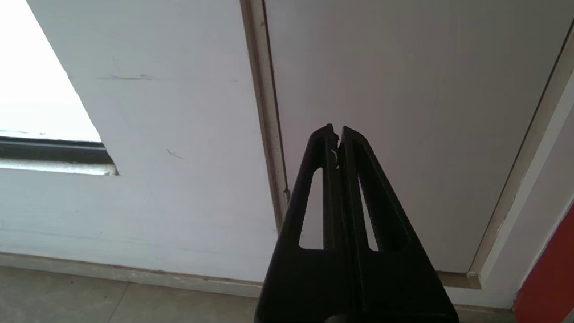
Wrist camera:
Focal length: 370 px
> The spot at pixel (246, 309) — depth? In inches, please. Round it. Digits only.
48
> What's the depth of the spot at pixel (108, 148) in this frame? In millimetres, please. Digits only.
908
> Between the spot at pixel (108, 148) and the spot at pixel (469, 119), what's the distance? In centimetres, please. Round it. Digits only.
81
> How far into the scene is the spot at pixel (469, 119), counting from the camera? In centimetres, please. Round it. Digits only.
71
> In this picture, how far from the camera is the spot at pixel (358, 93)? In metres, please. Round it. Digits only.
0.72
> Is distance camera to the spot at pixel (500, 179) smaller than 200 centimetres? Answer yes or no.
yes
